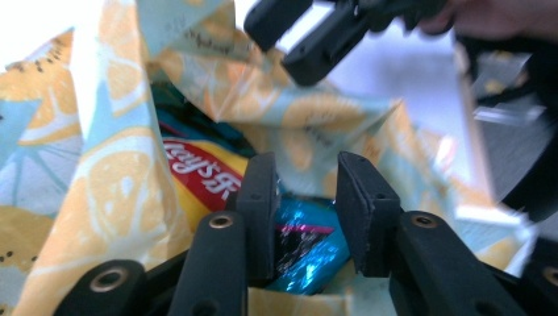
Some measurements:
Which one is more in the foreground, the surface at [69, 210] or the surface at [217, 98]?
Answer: That would be the surface at [69, 210].
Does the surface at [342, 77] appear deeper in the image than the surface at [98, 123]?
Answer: yes
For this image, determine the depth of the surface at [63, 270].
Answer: Close to 67 mm.
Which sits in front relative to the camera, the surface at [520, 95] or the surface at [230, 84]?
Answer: I'd say the surface at [230, 84].
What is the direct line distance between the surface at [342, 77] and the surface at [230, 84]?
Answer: Around 140 mm, point to point.
